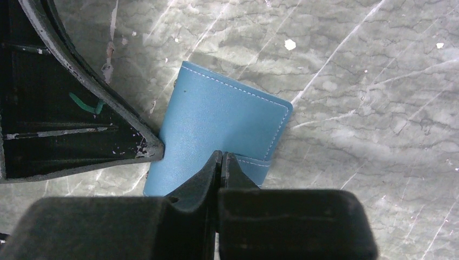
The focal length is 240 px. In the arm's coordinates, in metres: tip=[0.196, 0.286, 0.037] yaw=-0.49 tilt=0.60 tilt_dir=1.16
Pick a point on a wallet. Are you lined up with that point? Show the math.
Wallet: at (227, 117)
Spot straight below the gripper: (226, 151)
Error right in the picture ≈ 0.001 m
Error up in the picture ≈ 0.024 m
Picture right, in the arm's axes = (cos(yaw), sin(yaw)) = (cos(-0.49), sin(-0.49)) = (0.882, -0.471)
Picture up, in the arm's axes = (-sin(yaw), cos(yaw)) = (0.471, 0.882)
Move = error right × picture right + error up × picture up = 0.001 × (0.882, -0.471) + 0.024 × (0.471, 0.882) = (0.012, 0.021) m
Goal = tip + move = (0.196, 0.286) + (0.012, 0.021) = (0.208, 0.307) m
Length of the move = √(0.012² + 0.021²) = 0.024 m
Lined up (within 0.02 m)? 0.024 ≥ 0.02, so no
